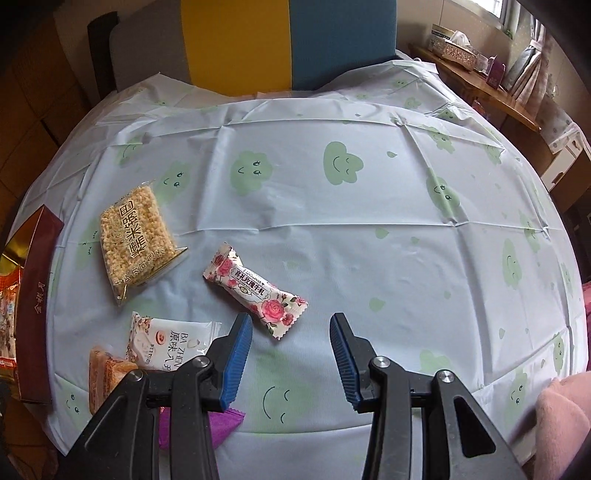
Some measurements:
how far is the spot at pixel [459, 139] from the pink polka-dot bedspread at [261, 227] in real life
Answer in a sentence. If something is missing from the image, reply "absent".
absent
I want to know how far the puffed-rice bar is from the camera. Tell me briefly. If something is missing from the image, reply "absent".
Maybe 16.8cm.
Tell me how far into the scene the purple wrapper sits, measured from the camera. Tell me briefly. If something is missing from the image, reply "absent".
10.9cm.
Find a white pastry pouch and give the pixel. If something is missing from the image, reply "absent".
[164, 342]
Give the pixel coordinates of the rose-print candy packet. If something is missing from the image, reply "absent".
[255, 291]
What's the camera's distance to the spot at pixel [279, 324]? Tell me briefly.
Close to 15.2cm.
